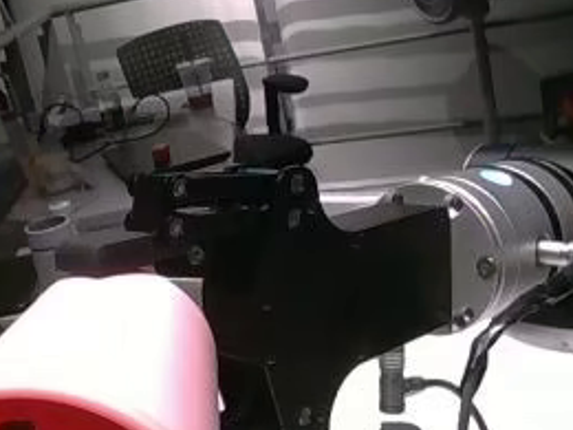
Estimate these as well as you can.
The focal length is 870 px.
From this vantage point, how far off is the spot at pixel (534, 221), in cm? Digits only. 33.1
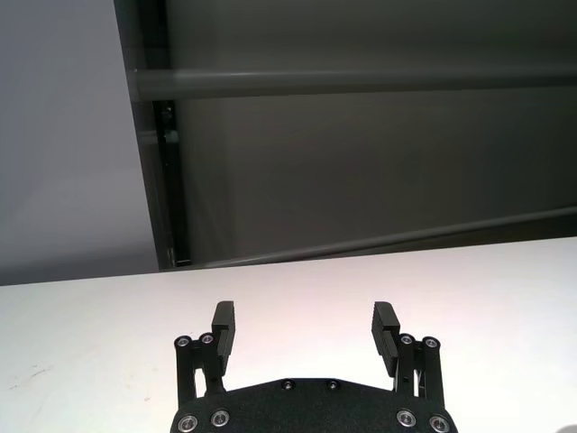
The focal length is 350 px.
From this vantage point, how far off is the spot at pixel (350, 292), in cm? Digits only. 38.9
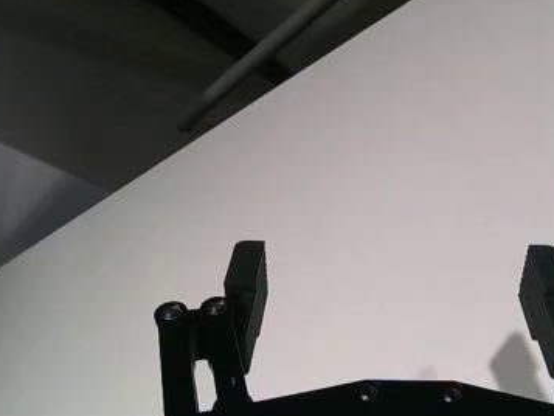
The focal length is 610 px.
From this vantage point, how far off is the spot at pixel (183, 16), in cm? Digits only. 100.6
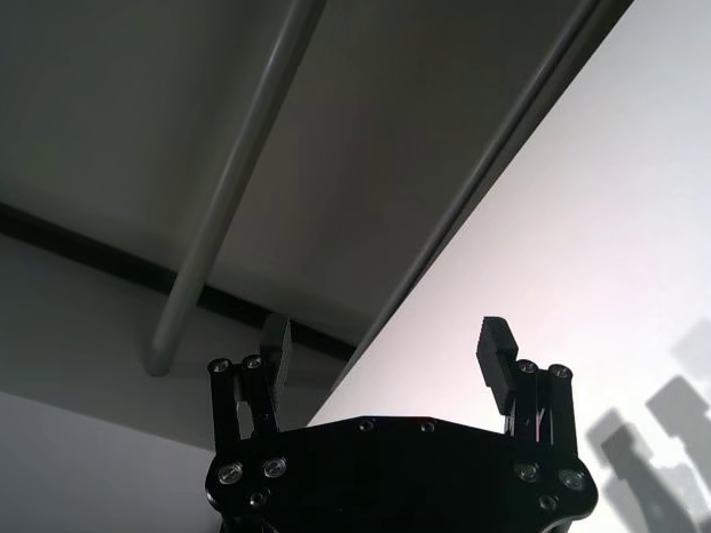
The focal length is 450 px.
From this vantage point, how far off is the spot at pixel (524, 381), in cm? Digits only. 14.0
